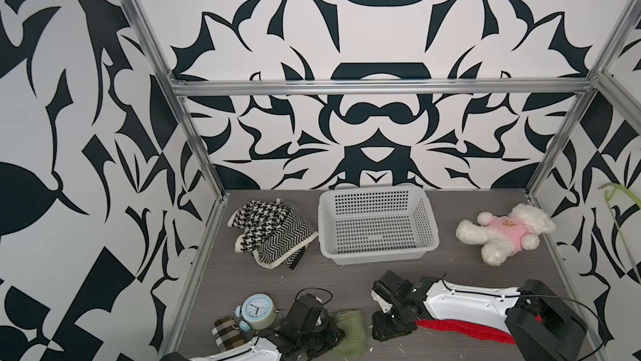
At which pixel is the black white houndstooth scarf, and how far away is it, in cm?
(274, 232), 96.7 cm
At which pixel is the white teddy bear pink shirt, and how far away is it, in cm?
(500, 236), 100.6 cm
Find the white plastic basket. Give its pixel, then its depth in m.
(358, 224), 1.120 m
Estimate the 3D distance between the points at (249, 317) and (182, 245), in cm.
36.1
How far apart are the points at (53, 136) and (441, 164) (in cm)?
102.6
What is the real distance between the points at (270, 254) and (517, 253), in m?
0.741
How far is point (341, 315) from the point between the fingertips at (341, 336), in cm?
6.4
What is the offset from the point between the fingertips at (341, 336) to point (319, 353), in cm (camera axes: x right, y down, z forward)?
-4.9, 1.2, -8.7
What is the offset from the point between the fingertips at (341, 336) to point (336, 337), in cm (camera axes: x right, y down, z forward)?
-0.6, -3.4, -10.5
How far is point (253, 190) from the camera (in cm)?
124.6
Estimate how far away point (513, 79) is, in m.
0.942
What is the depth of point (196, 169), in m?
1.127
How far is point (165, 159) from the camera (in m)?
0.944
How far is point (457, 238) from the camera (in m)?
1.024
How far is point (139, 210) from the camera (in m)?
0.835
